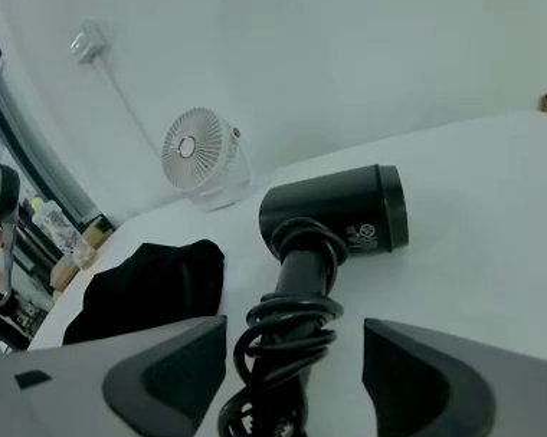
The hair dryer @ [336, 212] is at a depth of 6.0 in.
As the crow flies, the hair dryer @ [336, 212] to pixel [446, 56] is 20.1 in.
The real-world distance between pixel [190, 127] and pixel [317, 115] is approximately 10.9 in.
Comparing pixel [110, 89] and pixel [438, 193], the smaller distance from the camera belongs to pixel [438, 193].
